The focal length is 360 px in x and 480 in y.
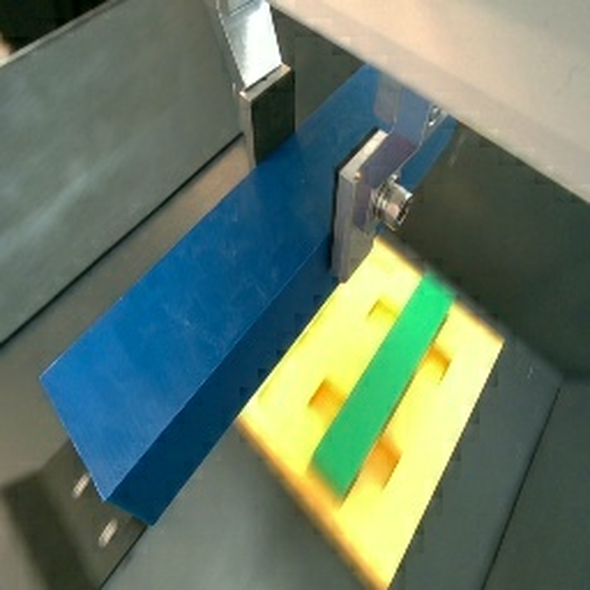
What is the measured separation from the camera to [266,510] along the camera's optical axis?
37.5 centimetres

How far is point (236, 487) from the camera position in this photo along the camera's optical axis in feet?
1.261

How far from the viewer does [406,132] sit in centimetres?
11.8

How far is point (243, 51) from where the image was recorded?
0.440 ft

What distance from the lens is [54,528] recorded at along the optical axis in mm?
354

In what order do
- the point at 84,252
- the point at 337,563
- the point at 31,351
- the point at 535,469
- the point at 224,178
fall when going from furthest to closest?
the point at 224,178, the point at 84,252, the point at 31,351, the point at 535,469, the point at 337,563

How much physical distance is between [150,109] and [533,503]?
612mm

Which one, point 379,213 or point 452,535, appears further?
point 452,535

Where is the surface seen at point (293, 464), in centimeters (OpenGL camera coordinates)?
(0.5, -12.1, -34.2)

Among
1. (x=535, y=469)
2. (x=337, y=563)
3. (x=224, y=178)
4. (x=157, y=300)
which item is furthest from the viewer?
(x=224, y=178)

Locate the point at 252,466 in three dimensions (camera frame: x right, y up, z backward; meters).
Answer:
(-0.040, -0.142, -0.393)

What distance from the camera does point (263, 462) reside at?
39.5cm

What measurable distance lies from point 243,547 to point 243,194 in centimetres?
31.3

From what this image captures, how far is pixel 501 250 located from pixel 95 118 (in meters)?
0.544

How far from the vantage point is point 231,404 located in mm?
124

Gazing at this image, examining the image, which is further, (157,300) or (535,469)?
(535,469)

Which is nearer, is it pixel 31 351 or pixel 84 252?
pixel 31 351

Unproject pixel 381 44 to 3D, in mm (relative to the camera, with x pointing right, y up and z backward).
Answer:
(20, 40, -75)

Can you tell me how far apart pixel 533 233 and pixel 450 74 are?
0.381m

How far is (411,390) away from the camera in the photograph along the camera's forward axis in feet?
1.221

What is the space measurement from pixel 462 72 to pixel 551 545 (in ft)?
1.291

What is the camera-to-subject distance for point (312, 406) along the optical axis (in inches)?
15.26

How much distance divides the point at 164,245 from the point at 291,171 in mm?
417
